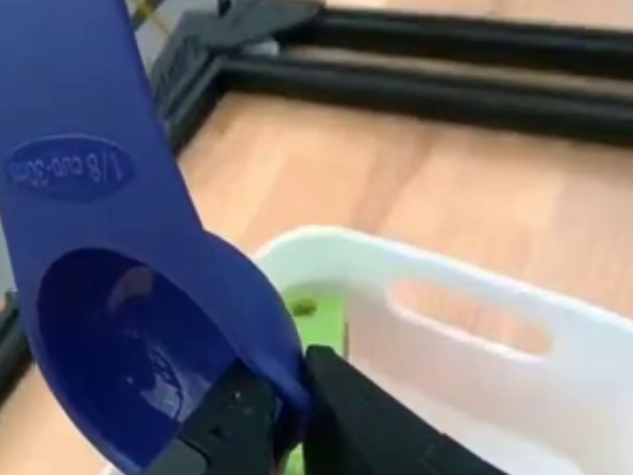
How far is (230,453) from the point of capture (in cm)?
6.9

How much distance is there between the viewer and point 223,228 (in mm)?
338

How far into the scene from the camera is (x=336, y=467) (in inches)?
3.12

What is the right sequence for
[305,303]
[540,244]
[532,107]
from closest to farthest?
[305,303] → [540,244] → [532,107]

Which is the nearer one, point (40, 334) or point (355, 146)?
point (40, 334)

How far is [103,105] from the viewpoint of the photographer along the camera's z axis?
0.273ft

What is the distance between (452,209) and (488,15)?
0.137m

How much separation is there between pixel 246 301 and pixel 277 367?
1.1 cm

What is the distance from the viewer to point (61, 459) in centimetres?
26.7

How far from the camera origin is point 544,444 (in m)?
0.249

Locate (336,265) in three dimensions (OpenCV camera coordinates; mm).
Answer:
(6, 10, 228)

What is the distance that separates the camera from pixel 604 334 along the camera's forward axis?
19.7cm

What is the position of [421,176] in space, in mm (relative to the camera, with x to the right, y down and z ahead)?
(51, -30, 348)

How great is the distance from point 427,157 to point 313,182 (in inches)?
2.32

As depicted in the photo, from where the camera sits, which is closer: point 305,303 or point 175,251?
point 175,251

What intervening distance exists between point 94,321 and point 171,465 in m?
0.048

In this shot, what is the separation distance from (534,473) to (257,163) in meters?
0.204

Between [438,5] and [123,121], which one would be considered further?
[438,5]

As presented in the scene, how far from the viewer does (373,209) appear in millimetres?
337

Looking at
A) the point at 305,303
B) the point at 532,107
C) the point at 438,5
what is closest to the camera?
the point at 305,303

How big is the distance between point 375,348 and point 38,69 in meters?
0.193

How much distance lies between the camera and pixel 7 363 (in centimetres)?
28.7

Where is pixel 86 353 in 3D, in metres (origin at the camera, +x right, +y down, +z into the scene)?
(-0.038, 0.019, 0.108)
